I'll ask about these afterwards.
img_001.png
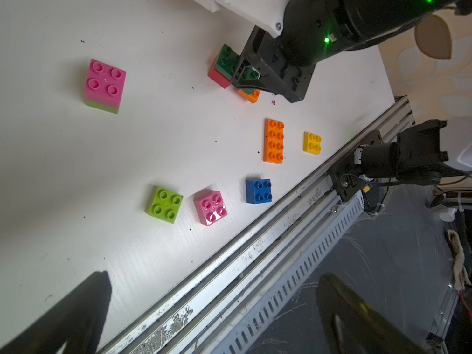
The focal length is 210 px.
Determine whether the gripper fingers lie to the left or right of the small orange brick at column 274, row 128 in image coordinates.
left
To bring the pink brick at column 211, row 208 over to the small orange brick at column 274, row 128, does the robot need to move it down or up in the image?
up
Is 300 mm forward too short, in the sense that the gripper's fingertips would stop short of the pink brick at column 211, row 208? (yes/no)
no
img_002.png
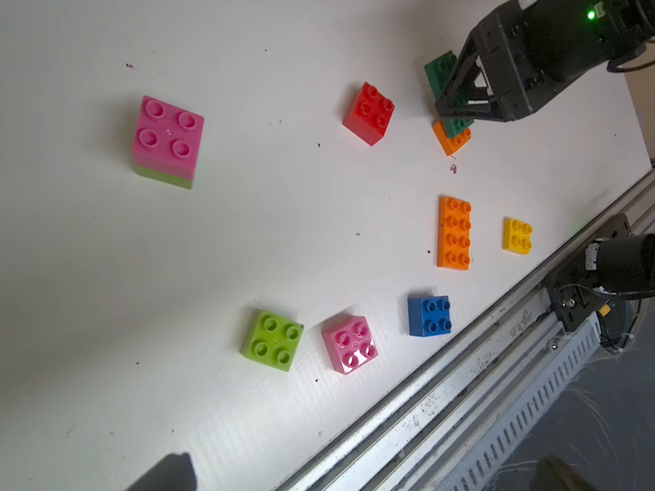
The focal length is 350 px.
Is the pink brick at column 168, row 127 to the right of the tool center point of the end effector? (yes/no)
no
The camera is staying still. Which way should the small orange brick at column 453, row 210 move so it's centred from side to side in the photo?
left
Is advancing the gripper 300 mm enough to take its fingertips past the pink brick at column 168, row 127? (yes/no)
yes
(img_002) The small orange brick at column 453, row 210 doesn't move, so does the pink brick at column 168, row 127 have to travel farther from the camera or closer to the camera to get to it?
farther
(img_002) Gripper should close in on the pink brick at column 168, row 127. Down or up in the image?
up
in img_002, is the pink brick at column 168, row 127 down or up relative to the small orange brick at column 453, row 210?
up
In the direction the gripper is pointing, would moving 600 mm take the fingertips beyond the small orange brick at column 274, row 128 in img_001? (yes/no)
yes
